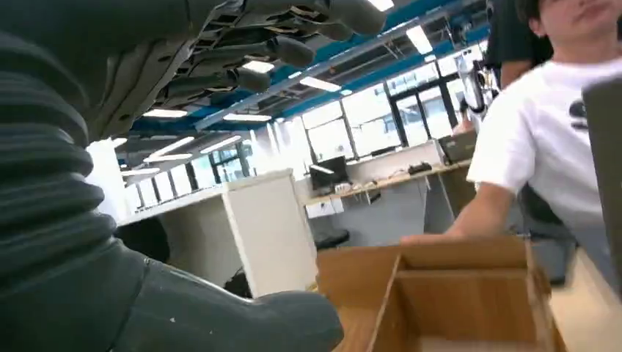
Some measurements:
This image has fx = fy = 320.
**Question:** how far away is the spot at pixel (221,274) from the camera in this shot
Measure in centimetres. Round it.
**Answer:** 66

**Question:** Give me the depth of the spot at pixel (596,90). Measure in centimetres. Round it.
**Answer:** 24

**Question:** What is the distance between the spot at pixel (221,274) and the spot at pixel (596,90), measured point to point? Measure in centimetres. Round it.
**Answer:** 64

